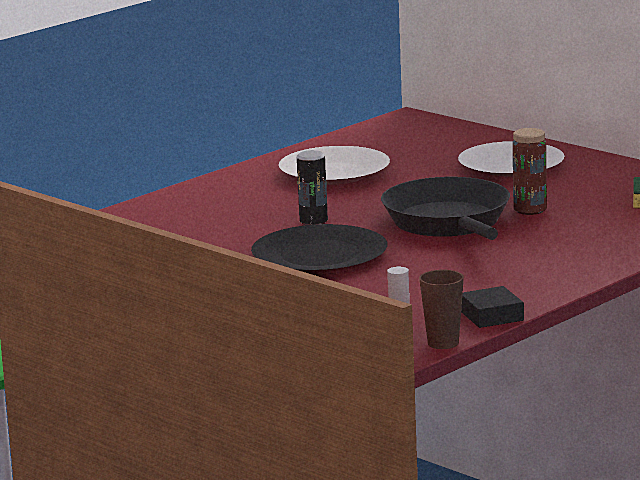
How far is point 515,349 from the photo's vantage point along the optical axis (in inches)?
204.11

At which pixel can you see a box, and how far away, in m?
(492, 306), 3.976 m

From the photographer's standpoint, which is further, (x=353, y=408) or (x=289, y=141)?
(x=289, y=141)

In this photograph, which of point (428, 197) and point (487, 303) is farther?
point (428, 197)

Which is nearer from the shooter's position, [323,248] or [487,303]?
[487,303]

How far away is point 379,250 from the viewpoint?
4.31 metres

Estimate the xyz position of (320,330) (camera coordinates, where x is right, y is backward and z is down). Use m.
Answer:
(0.001, -3.897, 0.146)

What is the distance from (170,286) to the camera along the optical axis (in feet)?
13.59

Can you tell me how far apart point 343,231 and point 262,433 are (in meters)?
0.51

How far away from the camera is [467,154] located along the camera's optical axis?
4.82 meters

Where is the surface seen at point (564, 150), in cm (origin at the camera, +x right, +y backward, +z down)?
(49.3, -487.7, -18.0)

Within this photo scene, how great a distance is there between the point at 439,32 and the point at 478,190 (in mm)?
627

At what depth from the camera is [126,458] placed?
4.37m

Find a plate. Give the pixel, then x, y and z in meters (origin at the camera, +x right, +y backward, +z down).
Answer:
[320, 246], at (0.001, -4.379, 0.012)

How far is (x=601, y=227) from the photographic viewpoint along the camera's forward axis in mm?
4424

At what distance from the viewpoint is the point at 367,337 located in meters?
3.82

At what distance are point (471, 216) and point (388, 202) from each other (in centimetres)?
19.9

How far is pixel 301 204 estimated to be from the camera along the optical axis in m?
4.49

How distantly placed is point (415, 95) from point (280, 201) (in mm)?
660
